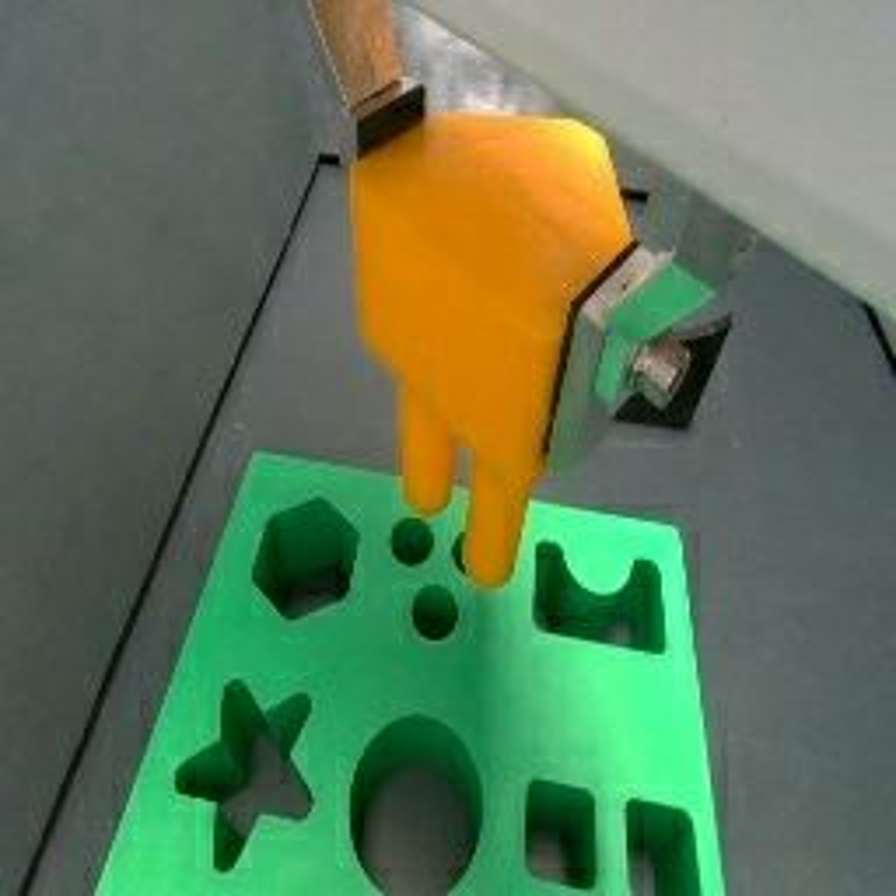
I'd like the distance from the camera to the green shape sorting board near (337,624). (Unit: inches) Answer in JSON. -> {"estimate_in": 9.9}
